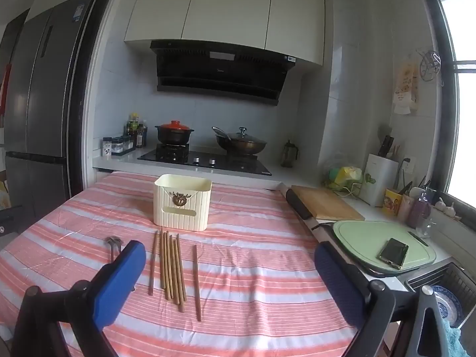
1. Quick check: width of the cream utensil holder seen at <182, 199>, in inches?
6.2 in
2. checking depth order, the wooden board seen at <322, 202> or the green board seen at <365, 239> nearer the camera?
the green board
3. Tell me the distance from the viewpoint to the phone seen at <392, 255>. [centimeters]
38.0 cm
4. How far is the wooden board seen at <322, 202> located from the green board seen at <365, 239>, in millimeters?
273 mm
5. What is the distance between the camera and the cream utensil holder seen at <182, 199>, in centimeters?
54.1 cm
